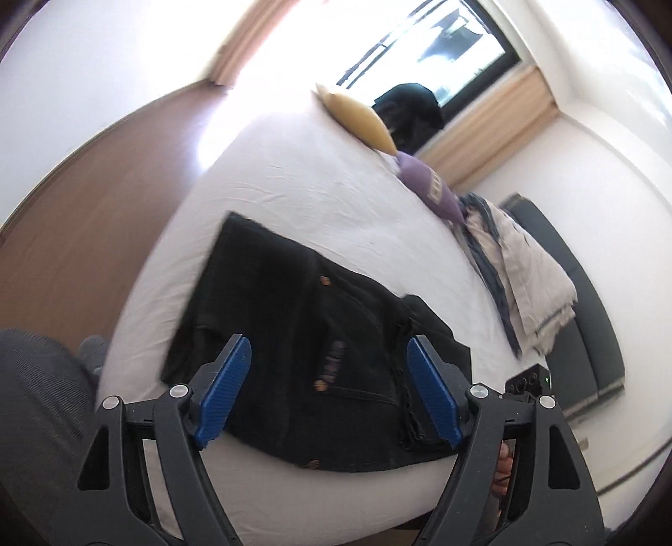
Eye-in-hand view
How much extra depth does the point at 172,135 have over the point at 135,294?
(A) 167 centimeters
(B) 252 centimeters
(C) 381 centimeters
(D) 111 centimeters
D

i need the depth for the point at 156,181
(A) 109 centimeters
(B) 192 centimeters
A

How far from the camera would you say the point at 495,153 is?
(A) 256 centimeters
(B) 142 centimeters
A

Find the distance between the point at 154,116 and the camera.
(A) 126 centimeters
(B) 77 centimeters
A

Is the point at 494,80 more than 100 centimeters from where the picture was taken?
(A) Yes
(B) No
A

